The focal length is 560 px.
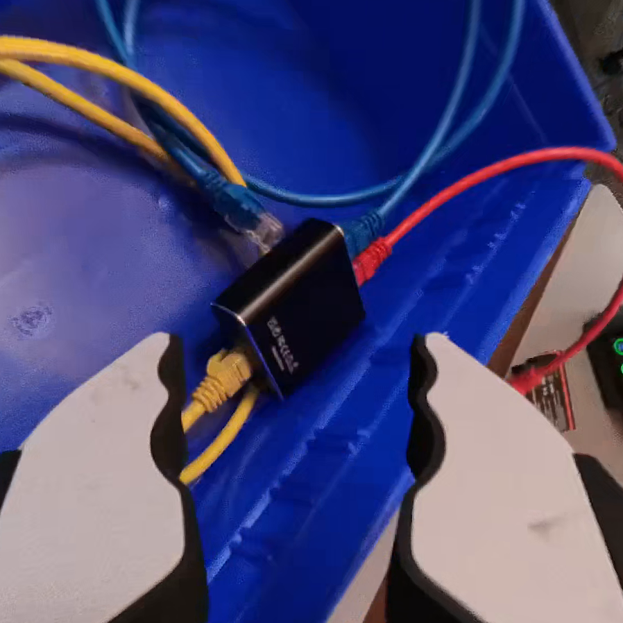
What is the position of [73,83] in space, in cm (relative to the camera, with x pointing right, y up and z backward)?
(-9.5, 8.8, -23.2)

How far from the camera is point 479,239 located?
25.1 cm

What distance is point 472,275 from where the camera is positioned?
23.1 cm

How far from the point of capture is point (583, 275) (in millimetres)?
441

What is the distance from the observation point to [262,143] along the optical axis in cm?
27.9

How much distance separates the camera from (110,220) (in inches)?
9.10

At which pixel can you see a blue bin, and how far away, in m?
(388, 429), 0.186 m

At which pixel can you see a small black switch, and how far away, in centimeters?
(291,306), 21.3 centimeters

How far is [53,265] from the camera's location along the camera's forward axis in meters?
0.216

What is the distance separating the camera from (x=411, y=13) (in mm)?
273

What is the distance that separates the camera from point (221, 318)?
0.209 meters
